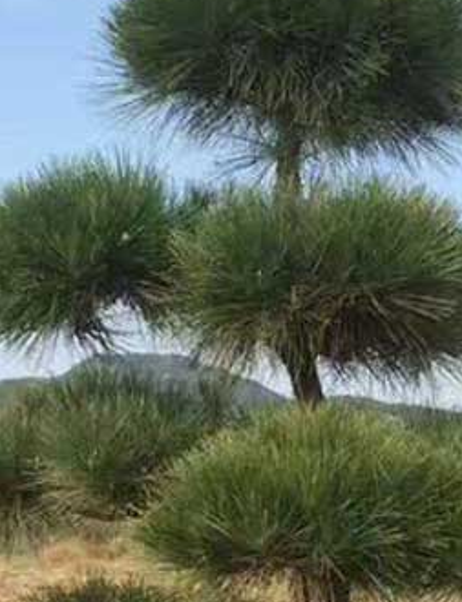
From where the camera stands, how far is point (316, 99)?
344cm

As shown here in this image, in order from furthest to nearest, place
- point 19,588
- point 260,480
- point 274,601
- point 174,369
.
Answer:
point 19,588, point 174,369, point 274,601, point 260,480

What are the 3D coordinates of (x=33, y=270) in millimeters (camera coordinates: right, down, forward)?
(-500, -74, 3389)

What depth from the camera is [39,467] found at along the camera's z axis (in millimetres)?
3366

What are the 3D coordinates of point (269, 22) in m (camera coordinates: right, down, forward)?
(0.10, -0.69, 3.40)

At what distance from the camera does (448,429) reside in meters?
3.04

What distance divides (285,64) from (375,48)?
0.76 ft

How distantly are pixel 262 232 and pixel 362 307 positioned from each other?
0.30m

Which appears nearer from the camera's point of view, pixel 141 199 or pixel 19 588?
pixel 141 199

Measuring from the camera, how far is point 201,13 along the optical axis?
11.4 feet

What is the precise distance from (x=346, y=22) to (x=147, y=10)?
546 mm

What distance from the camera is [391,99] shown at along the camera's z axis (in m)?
3.59

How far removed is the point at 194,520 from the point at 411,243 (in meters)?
0.87

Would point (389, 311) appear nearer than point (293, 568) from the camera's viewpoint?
No

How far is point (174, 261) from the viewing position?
3338 mm

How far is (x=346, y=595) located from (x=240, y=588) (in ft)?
0.85

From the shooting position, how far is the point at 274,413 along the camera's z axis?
2.91m

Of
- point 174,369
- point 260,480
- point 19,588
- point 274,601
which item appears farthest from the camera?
point 19,588

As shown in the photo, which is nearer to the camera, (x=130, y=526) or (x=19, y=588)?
(x=130, y=526)

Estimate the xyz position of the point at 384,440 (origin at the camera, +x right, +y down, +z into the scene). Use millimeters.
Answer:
(308, 279, 2620)

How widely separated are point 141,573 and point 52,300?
83cm

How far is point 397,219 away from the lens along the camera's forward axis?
302 centimetres

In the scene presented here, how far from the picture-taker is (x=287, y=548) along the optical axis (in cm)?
250
